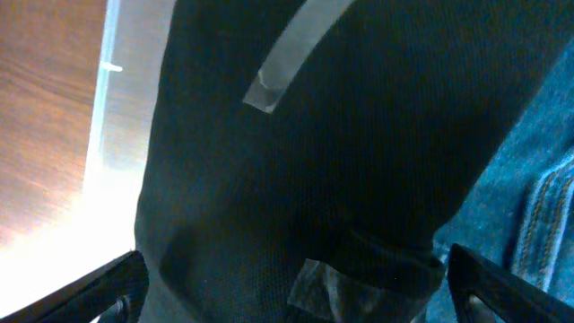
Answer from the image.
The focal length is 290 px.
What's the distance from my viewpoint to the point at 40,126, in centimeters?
about 31.4 centimeters
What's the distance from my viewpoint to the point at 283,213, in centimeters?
about 9.5 centimeters
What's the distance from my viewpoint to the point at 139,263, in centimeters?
about 8.5 centimeters
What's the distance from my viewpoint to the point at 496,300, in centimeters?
about 6.6 centimeters
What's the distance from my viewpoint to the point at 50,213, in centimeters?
about 33.0 centimeters
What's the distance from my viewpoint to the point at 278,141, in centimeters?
about 9.5 centimeters
